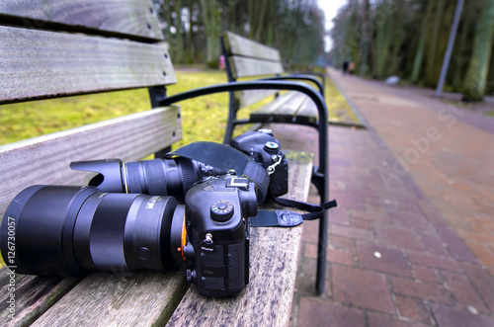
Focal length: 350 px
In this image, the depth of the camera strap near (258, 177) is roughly 0.46 meters.
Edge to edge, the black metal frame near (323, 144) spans 0.45 meters.
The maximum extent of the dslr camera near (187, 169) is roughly 0.29 meters.
